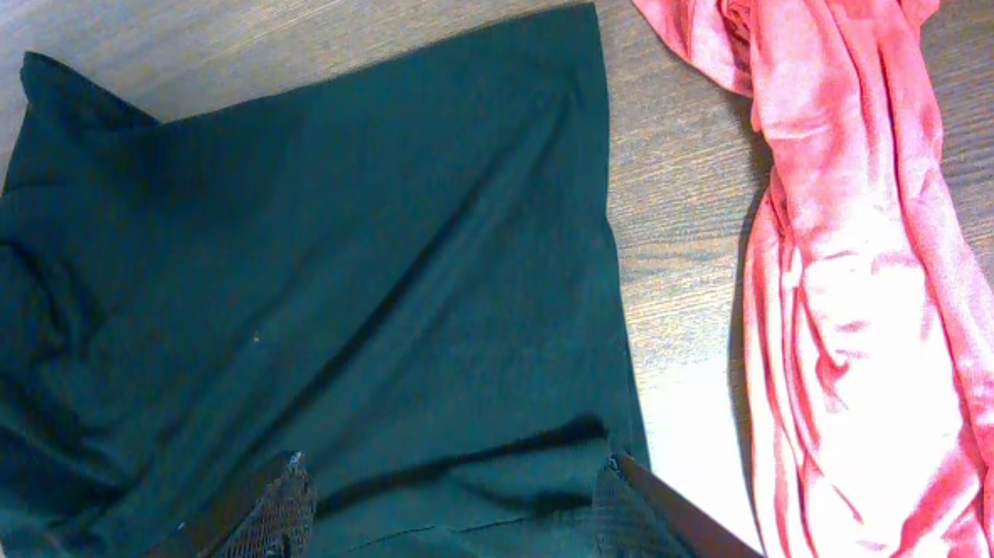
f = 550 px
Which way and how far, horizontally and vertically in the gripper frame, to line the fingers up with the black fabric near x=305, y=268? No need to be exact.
5 inches left, 4 inches down
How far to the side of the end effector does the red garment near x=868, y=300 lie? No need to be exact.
10 inches right
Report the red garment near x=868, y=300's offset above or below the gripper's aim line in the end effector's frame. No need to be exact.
3 inches down
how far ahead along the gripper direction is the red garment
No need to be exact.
9 inches
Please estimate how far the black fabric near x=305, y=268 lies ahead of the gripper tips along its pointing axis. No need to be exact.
13 inches
